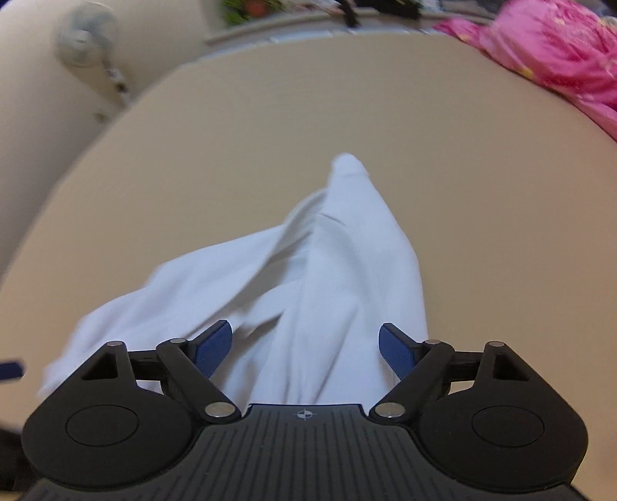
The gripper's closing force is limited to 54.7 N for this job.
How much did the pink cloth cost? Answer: Can't tell from the photo
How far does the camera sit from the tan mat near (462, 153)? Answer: approx. 25.9 cm
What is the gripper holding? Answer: Nothing clearly held
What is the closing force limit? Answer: The closing force limit is 54.7 N.
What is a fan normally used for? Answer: Moving air to cool people
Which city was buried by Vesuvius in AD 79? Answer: Pompeii was buried when Vesuvius erupted in AD 79.
